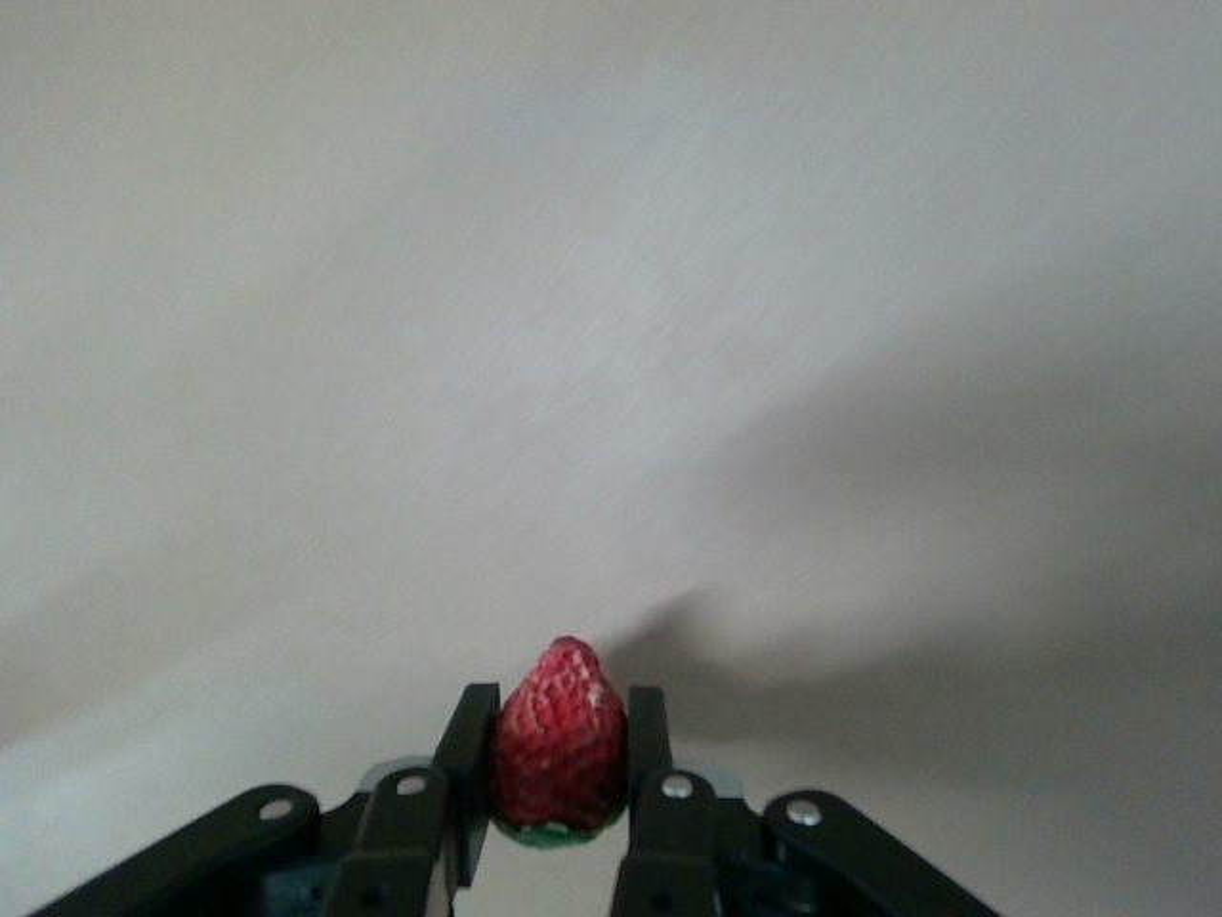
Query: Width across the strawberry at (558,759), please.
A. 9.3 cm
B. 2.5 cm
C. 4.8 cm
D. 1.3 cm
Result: B
